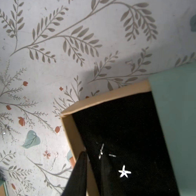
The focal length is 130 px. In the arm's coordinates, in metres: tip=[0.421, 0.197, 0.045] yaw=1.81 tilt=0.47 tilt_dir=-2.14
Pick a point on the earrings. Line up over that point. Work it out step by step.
Earrings: at (124, 171)
Where the gripper would land: (102, 145)
Offset right in the picture ~ 0.019 m
Offset up in the picture ~ -0.017 m
Picture right, in the arm's axes = (cos(yaw), sin(yaw)) = (cos(1.81), sin(1.81)) = (-0.237, 0.972)
Picture up, in the arm's axes = (-sin(yaw), cos(yaw)) = (-0.972, -0.237)
Move = offset right * picture right + offset up * picture up = 0.019 * (-0.237, 0.972) + (-0.017) * (-0.972, -0.237) = (0.012, 0.022) m
Goal = tip + move = (0.421, 0.197) + (0.012, 0.022) = (0.433, 0.219) m
Distance to move = sqrt(0.012**2 + 0.022**2) = 0.025 m
Lined up to begin with (within 0.02 m)? 0.025 >= 0.02, so no
